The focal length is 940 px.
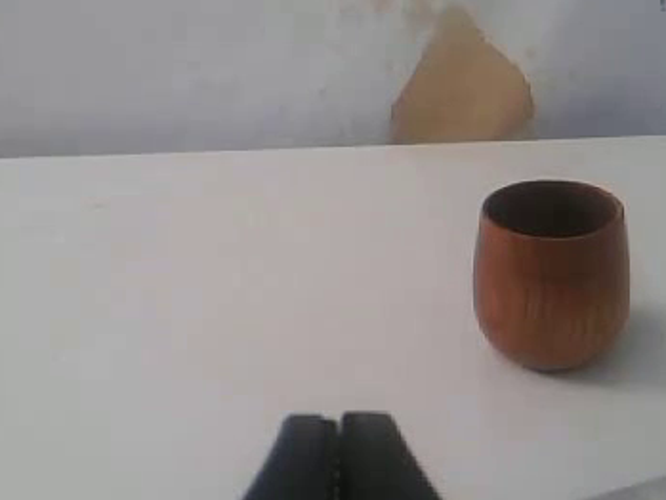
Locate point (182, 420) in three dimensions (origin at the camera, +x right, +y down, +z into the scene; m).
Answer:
(-0.070, 0.080, 0.441)

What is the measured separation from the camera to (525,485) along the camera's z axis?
1.287 feet

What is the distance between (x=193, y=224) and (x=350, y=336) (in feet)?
0.547

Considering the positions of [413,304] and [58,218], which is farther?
[58,218]

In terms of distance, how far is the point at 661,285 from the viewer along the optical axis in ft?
1.663

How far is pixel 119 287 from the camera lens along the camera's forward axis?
54.3 cm

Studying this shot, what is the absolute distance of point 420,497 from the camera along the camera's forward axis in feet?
0.309

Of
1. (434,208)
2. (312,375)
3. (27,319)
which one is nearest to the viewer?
(312,375)

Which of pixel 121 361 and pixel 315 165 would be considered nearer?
pixel 121 361

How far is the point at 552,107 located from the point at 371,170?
0.493 feet

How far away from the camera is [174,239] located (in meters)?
0.589

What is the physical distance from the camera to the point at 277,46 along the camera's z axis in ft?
2.248

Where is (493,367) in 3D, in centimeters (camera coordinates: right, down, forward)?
(7.7, 5.6, 45.7)

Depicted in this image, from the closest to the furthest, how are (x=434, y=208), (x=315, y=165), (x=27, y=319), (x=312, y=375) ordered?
1. (x=312, y=375)
2. (x=27, y=319)
3. (x=434, y=208)
4. (x=315, y=165)

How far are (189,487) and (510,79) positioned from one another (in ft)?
1.345

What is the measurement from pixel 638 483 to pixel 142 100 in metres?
0.475

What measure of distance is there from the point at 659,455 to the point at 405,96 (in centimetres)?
36.8

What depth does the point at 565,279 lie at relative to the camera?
41.3 centimetres

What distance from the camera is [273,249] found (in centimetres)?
57.3

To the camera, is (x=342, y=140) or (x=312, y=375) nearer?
(x=312, y=375)

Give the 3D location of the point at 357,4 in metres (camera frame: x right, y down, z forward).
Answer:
(0.018, -0.174, 0.660)

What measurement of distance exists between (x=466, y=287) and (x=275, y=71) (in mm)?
262

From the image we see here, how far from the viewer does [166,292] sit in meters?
0.536
